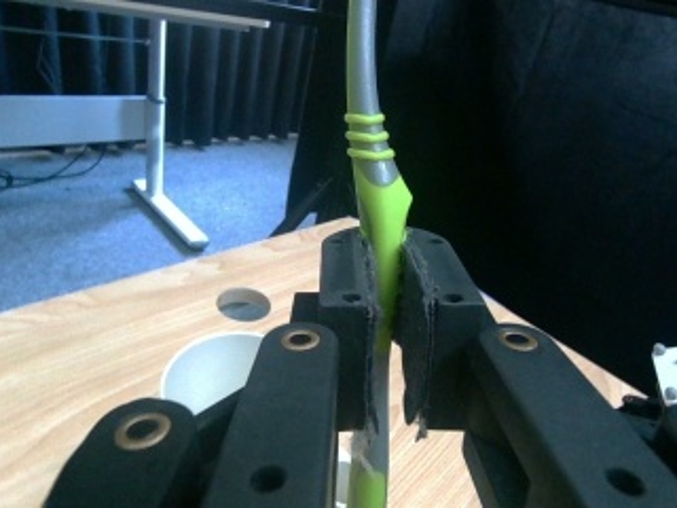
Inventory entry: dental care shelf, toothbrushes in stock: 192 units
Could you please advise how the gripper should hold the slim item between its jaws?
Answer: Gently but firmly, by its handle.
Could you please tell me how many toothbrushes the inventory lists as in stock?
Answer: The inventory lists 192 units in stock.
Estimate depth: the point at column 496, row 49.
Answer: 1.21m
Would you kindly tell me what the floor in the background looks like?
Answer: The floor is covered with blue-grey carpet.
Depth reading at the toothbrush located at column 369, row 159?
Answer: 0.10m
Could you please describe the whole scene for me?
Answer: A black gripper is holding a green and grey toothbrush upright above a light wood-grain table, with a white cup nearby. Behind it are a carpeted floor, the metal leg of another table and dark curtains.
